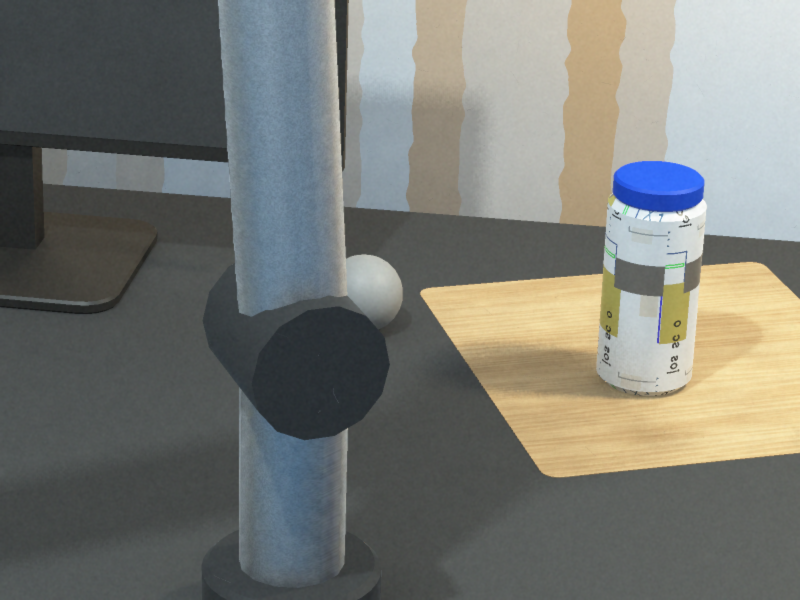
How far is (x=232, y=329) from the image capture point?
1.328m

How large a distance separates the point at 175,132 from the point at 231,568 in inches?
19.93

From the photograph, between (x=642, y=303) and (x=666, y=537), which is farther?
(x=642, y=303)

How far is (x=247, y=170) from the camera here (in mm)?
1278

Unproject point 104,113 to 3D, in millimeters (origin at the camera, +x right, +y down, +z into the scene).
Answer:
(-220, -139, 1812)

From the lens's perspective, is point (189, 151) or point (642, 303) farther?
point (189, 151)

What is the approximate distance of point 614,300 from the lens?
167.3 centimetres

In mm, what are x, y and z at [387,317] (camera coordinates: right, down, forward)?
(-9, 13, 1759)

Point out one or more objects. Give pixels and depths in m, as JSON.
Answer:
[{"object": "jar", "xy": [651, 277], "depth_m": 1.652}]

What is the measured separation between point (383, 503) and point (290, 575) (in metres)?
0.179

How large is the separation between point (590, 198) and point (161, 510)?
772mm

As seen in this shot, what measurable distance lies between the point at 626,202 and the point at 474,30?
0.534 m

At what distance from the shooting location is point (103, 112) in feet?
5.945

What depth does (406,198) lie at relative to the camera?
87.19 inches

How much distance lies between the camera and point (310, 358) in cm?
130.5

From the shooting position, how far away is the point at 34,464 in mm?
1576

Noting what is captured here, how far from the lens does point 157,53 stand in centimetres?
178.7

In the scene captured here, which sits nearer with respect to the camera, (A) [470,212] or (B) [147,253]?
(B) [147,253]
